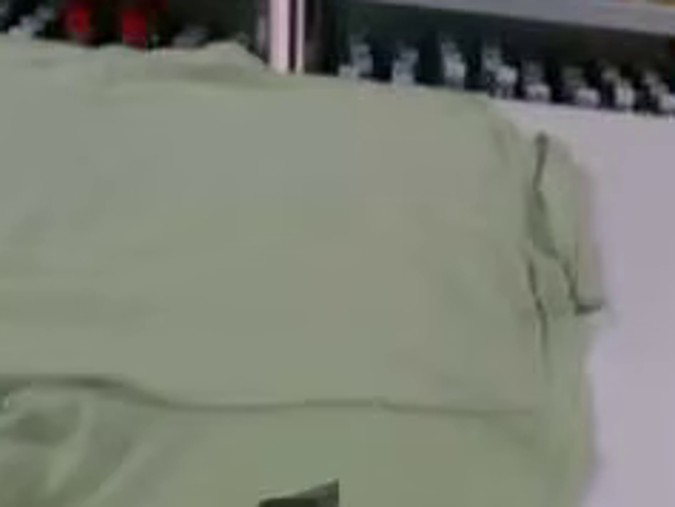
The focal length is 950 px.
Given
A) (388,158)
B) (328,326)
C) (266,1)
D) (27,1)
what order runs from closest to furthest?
1. (328,326)
2. (388,158)
3. (266,1)
4. (27,1)

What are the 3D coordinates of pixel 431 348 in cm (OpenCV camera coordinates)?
(4.0, 4.0, 39.7)

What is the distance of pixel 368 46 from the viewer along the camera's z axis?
1.654 meters

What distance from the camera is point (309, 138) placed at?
593 millimetres

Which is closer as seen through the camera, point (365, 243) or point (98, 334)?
point (98, 334)

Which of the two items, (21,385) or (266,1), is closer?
(21,385)

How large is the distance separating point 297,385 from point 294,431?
0.029 metres

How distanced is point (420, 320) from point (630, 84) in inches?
50.59

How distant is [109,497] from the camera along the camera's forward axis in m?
0.309

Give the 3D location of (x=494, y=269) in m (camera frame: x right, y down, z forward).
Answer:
(0.077, 0.008, 0.465)

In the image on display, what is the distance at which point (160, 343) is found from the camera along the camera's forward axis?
0.393 meters

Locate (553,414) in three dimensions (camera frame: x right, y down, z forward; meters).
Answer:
(0.084, 0.063, 0.360)

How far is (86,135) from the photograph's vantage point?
0.569 m

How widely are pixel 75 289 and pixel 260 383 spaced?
0.100m

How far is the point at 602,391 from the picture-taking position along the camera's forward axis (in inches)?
14.69

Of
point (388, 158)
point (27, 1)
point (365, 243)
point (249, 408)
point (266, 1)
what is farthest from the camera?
point (27, 1)

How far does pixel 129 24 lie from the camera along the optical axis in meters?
1.539

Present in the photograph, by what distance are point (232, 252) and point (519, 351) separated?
14.6 cm

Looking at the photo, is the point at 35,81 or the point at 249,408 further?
the point at 35,81

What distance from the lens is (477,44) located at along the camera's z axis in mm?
1678

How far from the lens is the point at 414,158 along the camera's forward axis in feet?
1.912

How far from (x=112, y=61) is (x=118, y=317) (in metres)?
0.316

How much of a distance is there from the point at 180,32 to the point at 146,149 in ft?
3.669
